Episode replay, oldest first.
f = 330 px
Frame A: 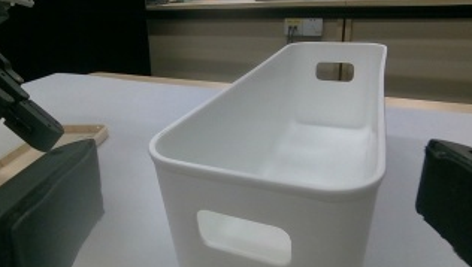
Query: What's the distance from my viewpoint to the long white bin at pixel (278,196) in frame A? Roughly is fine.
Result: 0.12 m
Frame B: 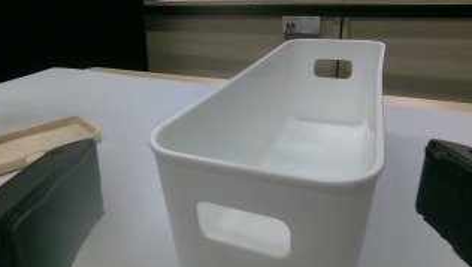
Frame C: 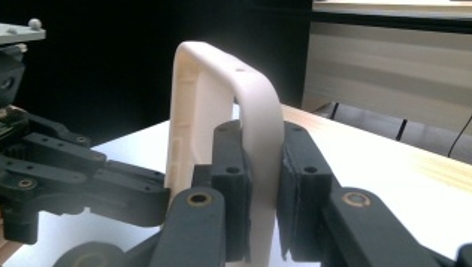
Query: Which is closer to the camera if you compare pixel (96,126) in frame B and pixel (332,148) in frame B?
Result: pixel (332,148) in frame B
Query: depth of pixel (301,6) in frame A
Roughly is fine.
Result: 1.12 m
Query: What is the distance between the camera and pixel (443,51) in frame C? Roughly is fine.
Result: 1.26 m
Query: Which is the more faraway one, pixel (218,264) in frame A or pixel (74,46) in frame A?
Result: pixel (74,46) in frame A
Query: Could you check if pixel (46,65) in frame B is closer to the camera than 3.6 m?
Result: yes
